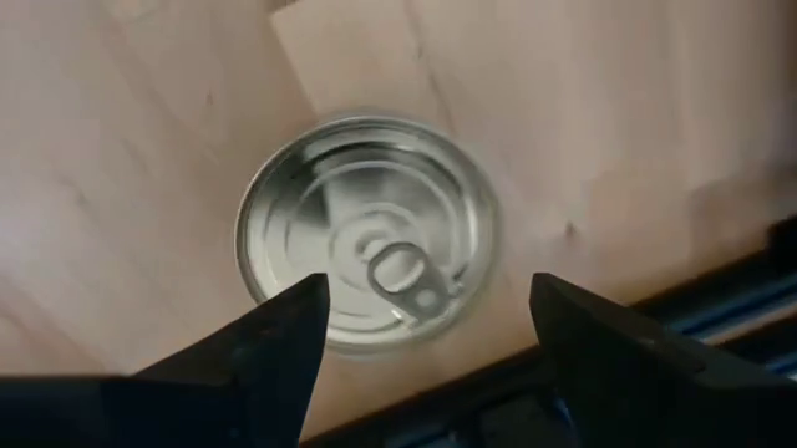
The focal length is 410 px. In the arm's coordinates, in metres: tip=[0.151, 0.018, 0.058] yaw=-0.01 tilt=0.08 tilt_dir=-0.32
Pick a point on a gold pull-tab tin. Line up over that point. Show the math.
Gold pull-tab tin: at (367, 230)
Where the gripper would land: (412, 214)
Error right in the picture: about -0.018 m
Error up in the picture: about -0.005 m
Picture right, in the arm's axes = (cos(yaw), sin(yaw)) = (cos(-0.01), sin(-0.01)) = (1.000, -0.010)
Picture up, in the arm's axes = (-sin(yaw), cos(yaw)) = (0.010, 1.000)
Move = error right * picture right + error up * picture up = -0.018 * (1.000, -0.010) + (-0.005) * (0.010, 1.000) = (-0.018, -0.005) m
Target = tip + move = (0.151, 0.018) + (-0.018, -0.005) = (0.133, 0.013) m
Distance to move = sqrt((-0.018)^2 + (-0.005)^2) = 0.019 m
Lined up before moving (within 0.02 m)? 0.019 < 0.02, so yes
